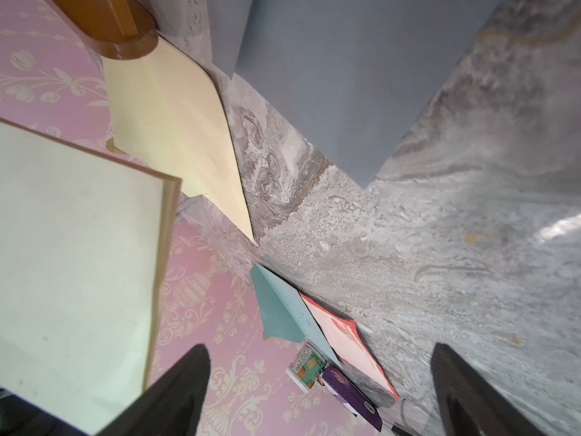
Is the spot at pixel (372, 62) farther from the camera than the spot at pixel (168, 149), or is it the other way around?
the spot at pixel (168, 149)

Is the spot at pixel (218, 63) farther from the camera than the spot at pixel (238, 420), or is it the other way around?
the spot at pixel (238, 420)

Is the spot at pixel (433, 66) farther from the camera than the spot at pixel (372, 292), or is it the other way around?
the spot at pixel (372, 292)

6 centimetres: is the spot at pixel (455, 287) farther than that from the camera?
yes

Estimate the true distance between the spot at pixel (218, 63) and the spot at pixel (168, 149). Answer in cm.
19.3 centimetres

